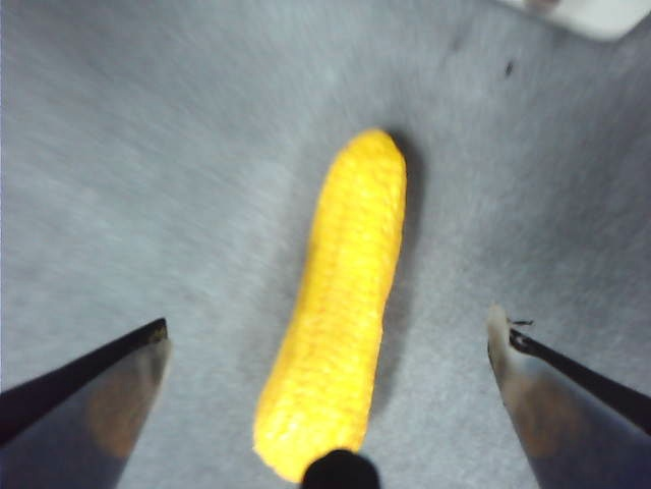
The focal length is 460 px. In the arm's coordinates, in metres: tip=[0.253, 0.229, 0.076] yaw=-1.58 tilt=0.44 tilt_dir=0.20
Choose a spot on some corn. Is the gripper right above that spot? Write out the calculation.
Corn: pixel (341, 295)
Going straight down, the gripper lands at: (340, 320)
Offset right in the picture ≈ 0.000 m
Offset up in the picture ≈ 0.009 m
Picture right, in the arm's axes = (cos(yaw), sin(yaw)) = (cos(-1.58), sin(-1.58)) = (-0.009, -1.000)
Picture up, in the arm's axes = (-sin(yaw), cos(yaw)) = (1.000, -0.009)
Move = offset right · picture right + offset up · picture up = 0.000 · (-0.009, -1.000) + 0.009 · (1.000, -0.009) = (0.009, 0.000) m
New position = tip + move = (0.253, 0.229) + (0.009, 0.000) = (0.262, 0.229) m
Length of the move = √(0.009² + 0.000²) = 0.009 m
Lined up (within 0.02 m)? 0.009 < 0.02, so yes
